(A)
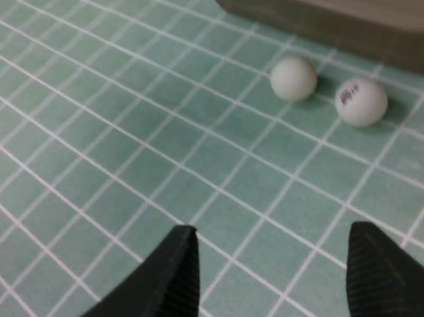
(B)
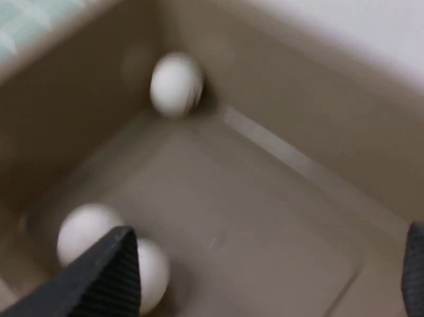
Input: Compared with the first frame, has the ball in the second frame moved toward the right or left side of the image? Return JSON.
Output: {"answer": "left"}
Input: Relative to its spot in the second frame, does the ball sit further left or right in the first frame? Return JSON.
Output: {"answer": "right"}
